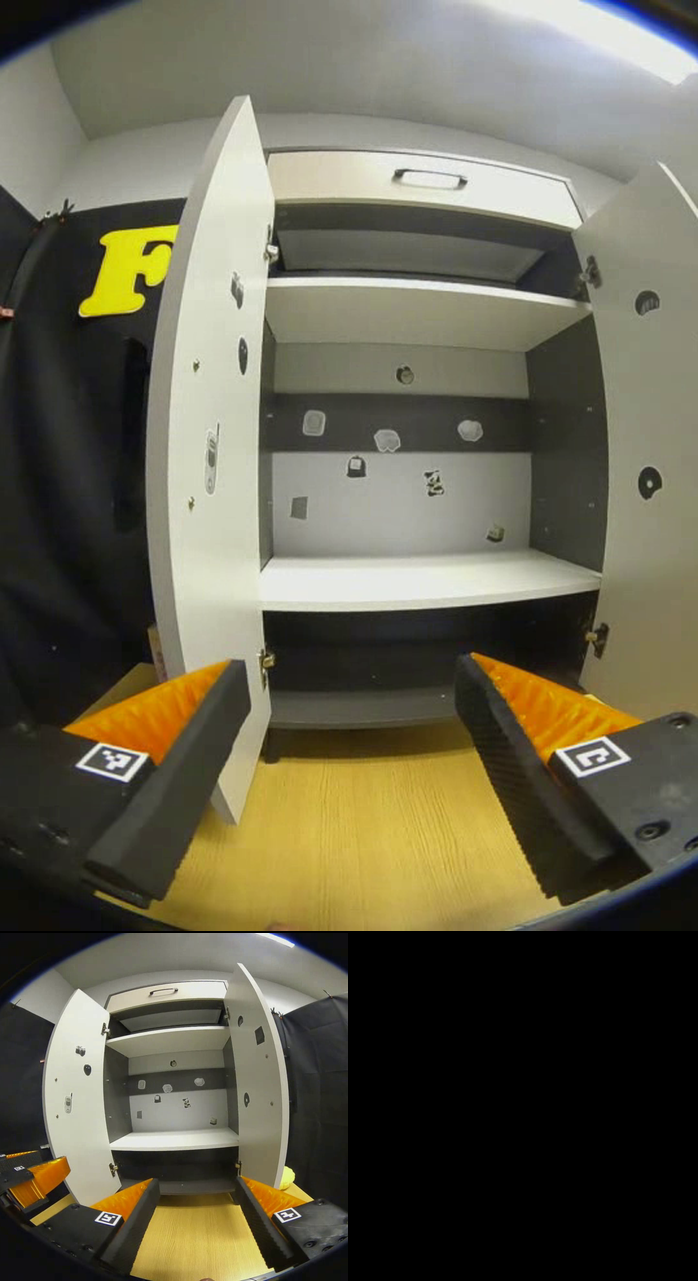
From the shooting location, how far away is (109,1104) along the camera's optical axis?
55.4 cm

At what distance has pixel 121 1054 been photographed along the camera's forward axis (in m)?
0.655

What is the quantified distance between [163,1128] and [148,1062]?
1.260 feet

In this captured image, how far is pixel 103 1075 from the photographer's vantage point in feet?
1.689

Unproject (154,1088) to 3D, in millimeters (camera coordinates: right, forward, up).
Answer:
(-100, 756, 101)

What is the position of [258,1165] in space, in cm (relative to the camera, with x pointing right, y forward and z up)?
(19.2, 29.7, -15.6)

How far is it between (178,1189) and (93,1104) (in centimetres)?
45.3

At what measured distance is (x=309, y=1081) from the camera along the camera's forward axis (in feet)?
2.449

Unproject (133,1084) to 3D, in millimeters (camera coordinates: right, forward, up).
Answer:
(-204, 762, 129)

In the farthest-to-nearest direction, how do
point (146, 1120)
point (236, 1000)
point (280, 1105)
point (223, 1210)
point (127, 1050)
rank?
1. point (146, 1120)
2. point (127, 1050)
3. point (223, 1210)
4. point (236, 1000)
5. point (280, 1105)

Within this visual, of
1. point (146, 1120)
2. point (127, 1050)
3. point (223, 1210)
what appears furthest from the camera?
point (146, 1120)

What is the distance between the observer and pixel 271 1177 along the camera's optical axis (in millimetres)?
226

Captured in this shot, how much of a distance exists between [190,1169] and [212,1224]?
12.72 inches

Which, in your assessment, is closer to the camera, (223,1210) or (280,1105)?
(280,1105)

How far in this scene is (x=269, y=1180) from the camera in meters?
0.228

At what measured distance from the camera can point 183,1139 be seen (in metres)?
0.560

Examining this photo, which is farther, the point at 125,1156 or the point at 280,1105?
the point at 125,1156

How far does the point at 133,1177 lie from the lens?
623 mm

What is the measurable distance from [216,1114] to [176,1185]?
418mm

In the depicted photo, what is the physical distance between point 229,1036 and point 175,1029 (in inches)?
8.47

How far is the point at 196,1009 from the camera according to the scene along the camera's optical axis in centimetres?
54.3

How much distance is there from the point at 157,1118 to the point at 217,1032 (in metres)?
0.525
